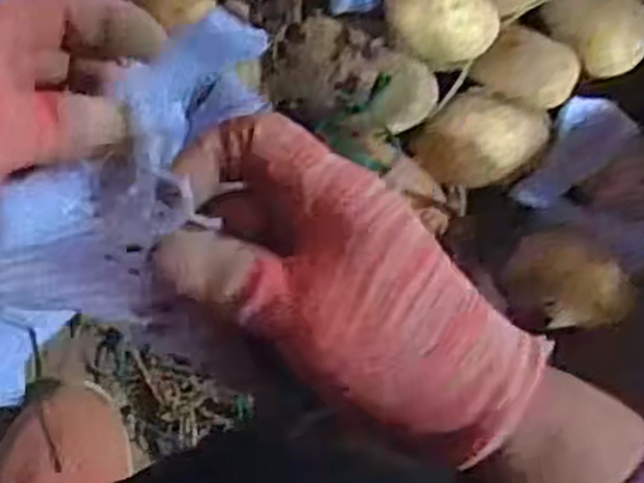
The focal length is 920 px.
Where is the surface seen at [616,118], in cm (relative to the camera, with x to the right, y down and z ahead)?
(19.8, -8.6, 72.9)

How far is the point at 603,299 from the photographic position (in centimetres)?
72.2

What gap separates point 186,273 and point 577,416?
0.420ft

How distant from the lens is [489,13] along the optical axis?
2.203 ft

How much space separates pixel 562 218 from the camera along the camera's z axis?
2.414 feet

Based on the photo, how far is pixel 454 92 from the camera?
0.72m

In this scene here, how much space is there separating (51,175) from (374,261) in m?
0.12

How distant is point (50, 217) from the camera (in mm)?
318

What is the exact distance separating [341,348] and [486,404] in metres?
0.04

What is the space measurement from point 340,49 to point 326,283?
391mm

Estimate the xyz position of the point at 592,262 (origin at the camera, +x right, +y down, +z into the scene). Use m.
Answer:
(0.184, 0.016, 0.731)

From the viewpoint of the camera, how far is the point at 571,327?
0.72m

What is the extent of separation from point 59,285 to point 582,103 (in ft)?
1.66

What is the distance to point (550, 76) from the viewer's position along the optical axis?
0.71 metres

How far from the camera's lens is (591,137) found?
73.1cm

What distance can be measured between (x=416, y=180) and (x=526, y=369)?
0.39 m

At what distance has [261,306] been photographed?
297mm

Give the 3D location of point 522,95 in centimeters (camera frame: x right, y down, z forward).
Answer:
(13.4, -10.4, 71.7)
